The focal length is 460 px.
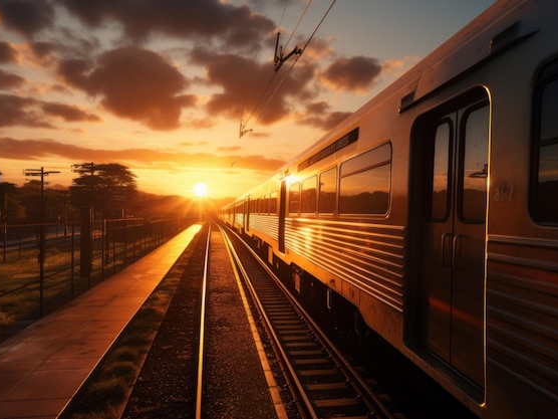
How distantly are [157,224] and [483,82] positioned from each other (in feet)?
95.4

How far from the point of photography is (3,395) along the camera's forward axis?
5376mm

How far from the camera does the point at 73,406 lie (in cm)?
534

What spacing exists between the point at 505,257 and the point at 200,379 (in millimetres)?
4631

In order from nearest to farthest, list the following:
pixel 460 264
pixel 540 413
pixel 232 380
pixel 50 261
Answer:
pixel 540 413 < pixel 460 264 < pixel 232 380 < pixel 50 261

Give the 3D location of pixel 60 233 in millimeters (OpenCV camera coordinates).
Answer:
(-24660, 2726, 52366)

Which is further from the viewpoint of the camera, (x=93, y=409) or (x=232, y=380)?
(x=232, y=380)

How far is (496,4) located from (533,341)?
2318 mm

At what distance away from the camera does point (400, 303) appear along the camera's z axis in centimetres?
428

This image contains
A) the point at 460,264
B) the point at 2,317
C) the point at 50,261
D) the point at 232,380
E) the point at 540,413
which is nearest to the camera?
the point at 540,413

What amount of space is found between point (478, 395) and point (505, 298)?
818 mm

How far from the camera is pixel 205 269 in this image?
1761cm

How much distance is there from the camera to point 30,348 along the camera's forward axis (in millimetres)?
7253

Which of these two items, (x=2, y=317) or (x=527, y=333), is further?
(x=2, y=317)

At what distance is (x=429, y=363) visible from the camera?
373cm

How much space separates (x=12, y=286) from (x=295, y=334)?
1091 cm

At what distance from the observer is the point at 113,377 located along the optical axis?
628cm

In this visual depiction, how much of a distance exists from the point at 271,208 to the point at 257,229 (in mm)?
5725

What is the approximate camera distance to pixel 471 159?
11.4 ft

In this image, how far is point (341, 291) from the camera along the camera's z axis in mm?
6414

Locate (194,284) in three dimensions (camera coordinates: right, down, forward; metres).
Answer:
(-2.77, 2.46, 15.03)

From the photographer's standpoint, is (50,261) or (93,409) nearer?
(93,409)

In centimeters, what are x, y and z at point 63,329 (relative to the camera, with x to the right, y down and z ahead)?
(-391, 217, 842)
